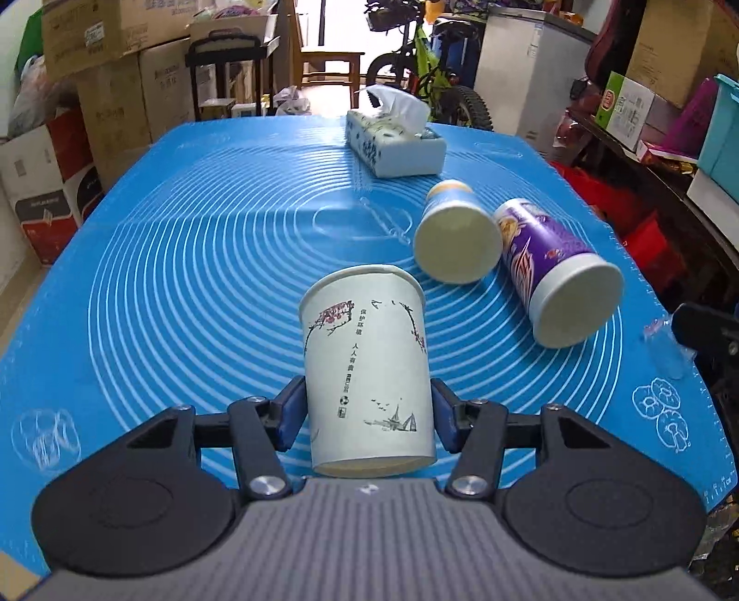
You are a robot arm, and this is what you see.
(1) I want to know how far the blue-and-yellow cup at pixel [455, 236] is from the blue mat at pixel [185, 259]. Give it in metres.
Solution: approx. 0.232 meters
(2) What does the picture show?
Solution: A black gripper holds a white paper cup over a blue-covered surface with two other cups and a tissue box, in a cluttered room.
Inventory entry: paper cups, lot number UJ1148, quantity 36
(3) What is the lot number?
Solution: The lot number is UJ1148.
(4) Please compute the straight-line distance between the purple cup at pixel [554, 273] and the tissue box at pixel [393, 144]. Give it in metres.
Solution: approx. 0.245 meters
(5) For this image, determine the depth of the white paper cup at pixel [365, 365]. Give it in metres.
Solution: approx. 0.127 meters
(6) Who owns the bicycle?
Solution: Can't tell from the photo.
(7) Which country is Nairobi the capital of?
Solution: Kenya
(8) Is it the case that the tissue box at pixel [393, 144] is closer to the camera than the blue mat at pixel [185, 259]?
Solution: no
